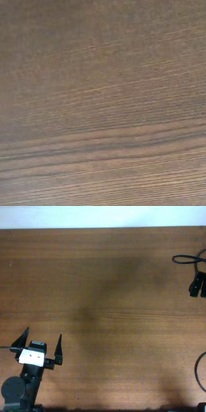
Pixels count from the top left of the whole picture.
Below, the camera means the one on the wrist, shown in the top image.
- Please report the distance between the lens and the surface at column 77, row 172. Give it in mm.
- ~310mm
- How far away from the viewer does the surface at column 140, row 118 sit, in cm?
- ~29.0cm
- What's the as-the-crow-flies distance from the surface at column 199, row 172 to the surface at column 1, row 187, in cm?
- ~19.7cm
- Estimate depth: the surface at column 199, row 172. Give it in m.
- ~0.277m
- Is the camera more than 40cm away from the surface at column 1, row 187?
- no
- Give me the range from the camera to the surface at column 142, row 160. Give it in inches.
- ~11.5in
